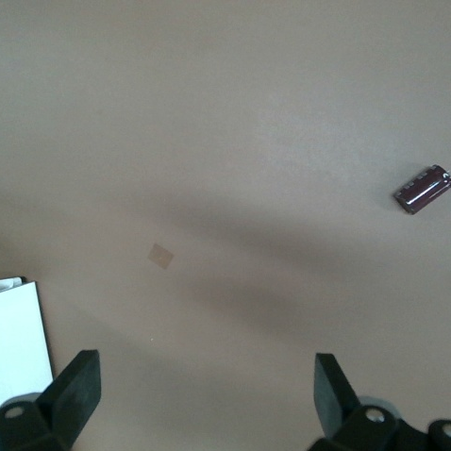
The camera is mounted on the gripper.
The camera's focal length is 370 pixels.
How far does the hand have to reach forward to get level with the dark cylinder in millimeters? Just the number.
224
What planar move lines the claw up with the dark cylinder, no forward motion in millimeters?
210 right, 74 up
